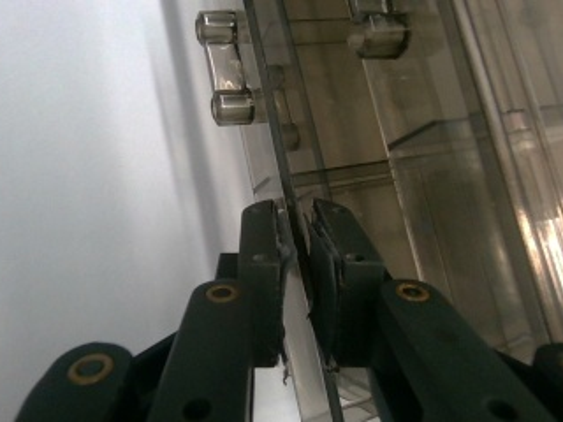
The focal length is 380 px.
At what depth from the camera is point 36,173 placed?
0.461ft

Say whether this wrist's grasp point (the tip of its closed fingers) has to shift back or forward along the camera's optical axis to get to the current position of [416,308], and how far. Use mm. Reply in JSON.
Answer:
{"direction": "back", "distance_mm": 45}

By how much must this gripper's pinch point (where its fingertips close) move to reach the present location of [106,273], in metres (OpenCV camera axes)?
(-0.070, 0.017, 0.030)

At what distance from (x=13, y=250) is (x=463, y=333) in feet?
0.480

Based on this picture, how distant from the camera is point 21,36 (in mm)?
147

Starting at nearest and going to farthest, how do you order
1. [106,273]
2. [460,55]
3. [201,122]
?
[460,55] → [106,273] → [201,122]

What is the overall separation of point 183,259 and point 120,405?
0.104m

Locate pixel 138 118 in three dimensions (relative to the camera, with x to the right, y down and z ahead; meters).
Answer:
(-0.059, -0.038, 0.155)

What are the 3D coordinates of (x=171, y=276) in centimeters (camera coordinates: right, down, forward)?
(-4.4, 2.6, 14.9)

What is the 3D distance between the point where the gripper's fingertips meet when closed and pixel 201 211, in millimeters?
57

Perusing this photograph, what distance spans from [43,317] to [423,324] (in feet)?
0.431

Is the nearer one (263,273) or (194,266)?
(263,273)

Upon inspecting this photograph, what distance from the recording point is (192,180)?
158 millimetres

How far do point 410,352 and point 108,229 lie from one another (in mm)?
123

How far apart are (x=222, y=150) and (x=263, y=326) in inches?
4.01

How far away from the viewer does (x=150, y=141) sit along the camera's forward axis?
0.509 feet

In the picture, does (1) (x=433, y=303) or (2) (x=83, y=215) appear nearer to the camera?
(1) (x=433, y=303)

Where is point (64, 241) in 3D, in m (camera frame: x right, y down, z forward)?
(-0.082, 0.012, 0.140)

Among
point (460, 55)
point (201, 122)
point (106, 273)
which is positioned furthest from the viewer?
point (201, 122)

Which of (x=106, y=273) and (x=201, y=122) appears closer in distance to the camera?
(x=106, y=273)

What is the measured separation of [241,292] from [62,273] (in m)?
0.100

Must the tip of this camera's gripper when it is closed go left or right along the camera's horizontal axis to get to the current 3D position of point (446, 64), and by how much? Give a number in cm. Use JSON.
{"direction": "right", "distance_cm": 3.0}

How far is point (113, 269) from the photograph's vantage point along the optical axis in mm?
143

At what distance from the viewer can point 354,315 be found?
77mm

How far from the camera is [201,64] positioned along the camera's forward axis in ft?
0.547

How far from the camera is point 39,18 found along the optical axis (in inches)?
5.90

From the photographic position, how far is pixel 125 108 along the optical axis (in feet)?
0.506
